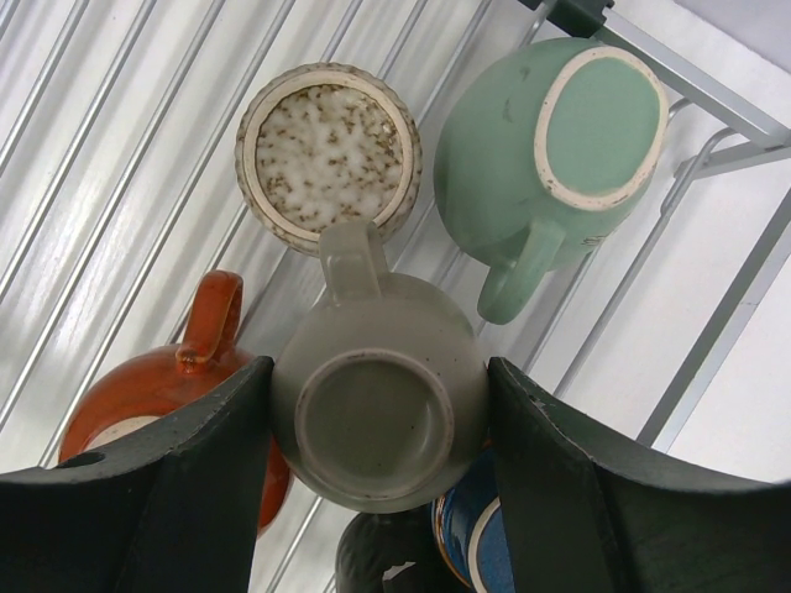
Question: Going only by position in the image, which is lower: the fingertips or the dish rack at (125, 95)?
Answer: the fingertips

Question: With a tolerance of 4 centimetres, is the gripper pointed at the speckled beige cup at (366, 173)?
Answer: yes

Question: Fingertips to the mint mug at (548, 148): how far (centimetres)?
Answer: approx. 8.5 centimetres

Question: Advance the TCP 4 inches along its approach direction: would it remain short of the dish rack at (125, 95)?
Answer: yes

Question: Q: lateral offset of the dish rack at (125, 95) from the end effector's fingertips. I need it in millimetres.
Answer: 130 millimetres to the left

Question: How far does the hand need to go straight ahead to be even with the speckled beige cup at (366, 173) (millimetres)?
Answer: approx. 64 millimetres

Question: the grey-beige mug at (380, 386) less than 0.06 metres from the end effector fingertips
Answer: yes

